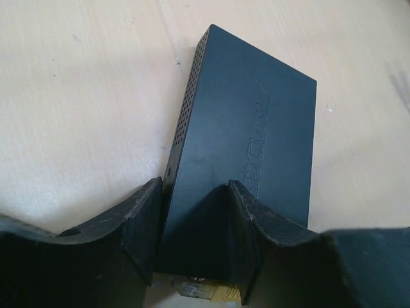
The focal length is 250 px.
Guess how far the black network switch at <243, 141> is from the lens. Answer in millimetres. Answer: I'd estimate 159 millimetres.
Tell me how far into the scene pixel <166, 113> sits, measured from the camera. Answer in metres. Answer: About 0.170 metres.
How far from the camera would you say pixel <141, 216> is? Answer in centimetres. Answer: The camera is 10.1 centimetres from pixel <141, 216>.
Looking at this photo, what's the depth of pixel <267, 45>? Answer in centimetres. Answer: Pixel <267, 45> sits about 22.3 centimetres away.
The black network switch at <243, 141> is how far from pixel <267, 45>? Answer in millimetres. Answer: About 114 millimetres.
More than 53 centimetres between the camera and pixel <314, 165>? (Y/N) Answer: N
